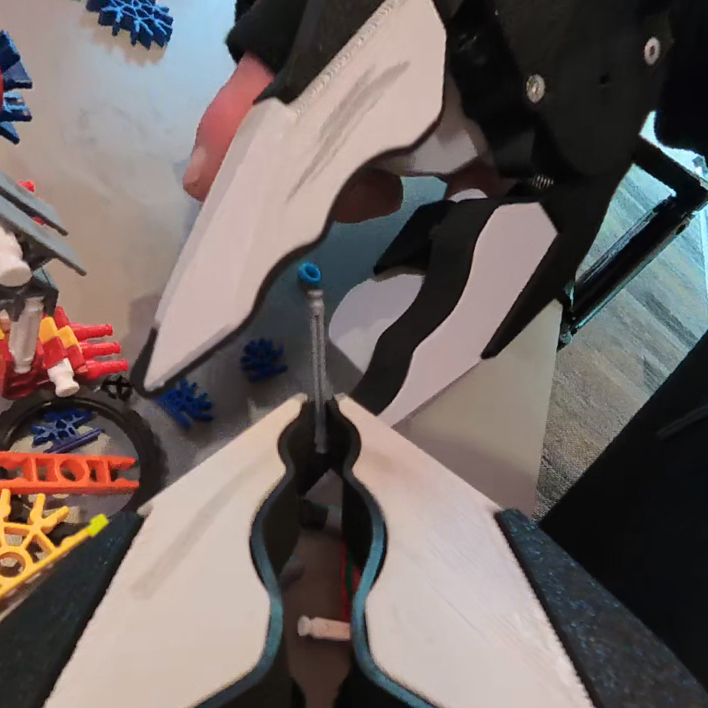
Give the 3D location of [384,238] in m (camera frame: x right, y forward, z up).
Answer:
(0.014, 0.309, 0.053)

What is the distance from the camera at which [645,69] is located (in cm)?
17.4

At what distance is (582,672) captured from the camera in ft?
0.213

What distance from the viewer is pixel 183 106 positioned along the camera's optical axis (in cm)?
27.5

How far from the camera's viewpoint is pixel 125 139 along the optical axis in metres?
0.244

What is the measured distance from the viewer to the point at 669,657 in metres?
0.067

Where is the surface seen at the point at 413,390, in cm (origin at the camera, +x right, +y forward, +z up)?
(1.5, 15.6, -1.1)

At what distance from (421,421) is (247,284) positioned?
0.472 feet

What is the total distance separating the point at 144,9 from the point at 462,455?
24.1 cm

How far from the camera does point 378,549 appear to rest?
0.283 feet

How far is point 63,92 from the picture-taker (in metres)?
0.238

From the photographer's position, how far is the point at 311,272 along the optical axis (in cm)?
26.2

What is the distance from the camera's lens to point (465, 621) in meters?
0.072

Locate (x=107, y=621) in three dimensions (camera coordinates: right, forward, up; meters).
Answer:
(-0.032, 0.070, -0.035)
